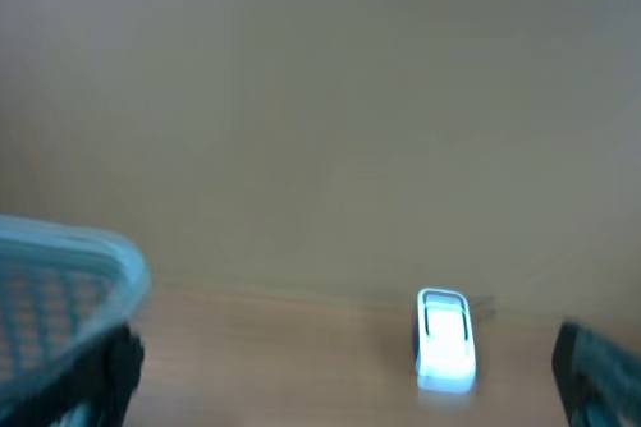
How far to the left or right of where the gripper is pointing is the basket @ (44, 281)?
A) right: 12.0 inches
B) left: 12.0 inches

B

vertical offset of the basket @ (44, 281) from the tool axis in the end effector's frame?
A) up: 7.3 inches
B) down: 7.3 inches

B

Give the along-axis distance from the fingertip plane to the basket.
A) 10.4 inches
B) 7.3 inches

A

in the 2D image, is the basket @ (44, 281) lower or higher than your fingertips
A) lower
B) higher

B

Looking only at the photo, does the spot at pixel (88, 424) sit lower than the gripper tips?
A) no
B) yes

B

